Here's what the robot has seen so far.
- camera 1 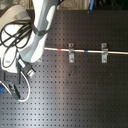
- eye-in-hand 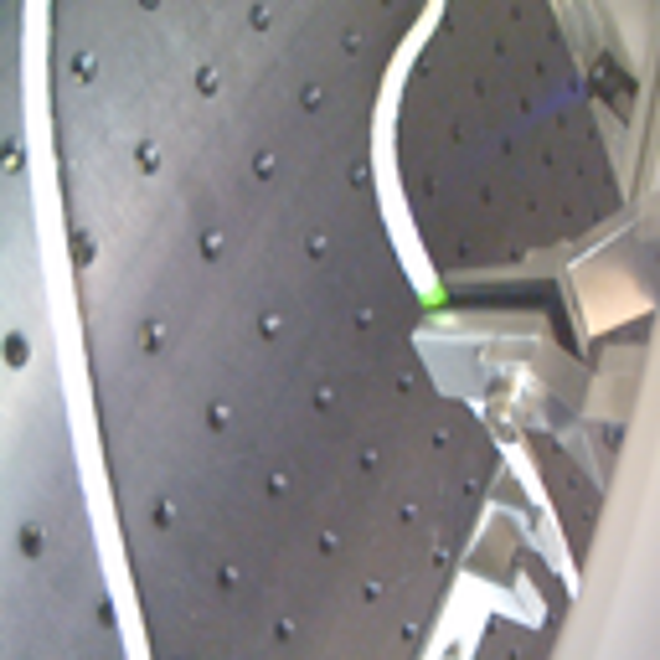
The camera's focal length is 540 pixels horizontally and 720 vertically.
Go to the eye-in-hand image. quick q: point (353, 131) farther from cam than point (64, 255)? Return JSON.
{"answer": true}
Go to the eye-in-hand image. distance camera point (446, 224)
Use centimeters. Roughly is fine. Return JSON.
{"answer_cm": 20}
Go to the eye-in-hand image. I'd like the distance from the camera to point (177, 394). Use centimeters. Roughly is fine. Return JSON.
{"answer_cm": 13}
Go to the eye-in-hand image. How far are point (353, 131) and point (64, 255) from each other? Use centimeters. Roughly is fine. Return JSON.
{"answer_cm": 10}
